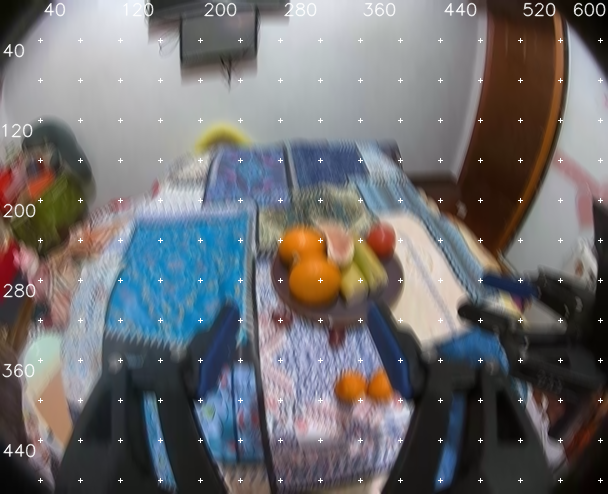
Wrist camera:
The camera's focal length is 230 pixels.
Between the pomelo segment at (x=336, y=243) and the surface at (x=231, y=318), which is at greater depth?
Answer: the pomelo segment at (x=336, y=243)
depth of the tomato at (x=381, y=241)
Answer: 34.1 cm
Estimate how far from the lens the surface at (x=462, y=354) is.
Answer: 24.3 cm
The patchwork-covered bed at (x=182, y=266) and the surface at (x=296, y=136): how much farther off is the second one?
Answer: 99.9 cm
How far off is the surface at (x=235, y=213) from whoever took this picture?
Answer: 44.5 cm
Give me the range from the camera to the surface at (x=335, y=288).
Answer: 27.8 cm
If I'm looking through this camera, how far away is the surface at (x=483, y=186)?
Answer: 160.0 cm
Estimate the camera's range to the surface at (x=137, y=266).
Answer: 28.8 cm
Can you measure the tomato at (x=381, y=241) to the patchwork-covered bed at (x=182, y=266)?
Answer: 30.4 cm
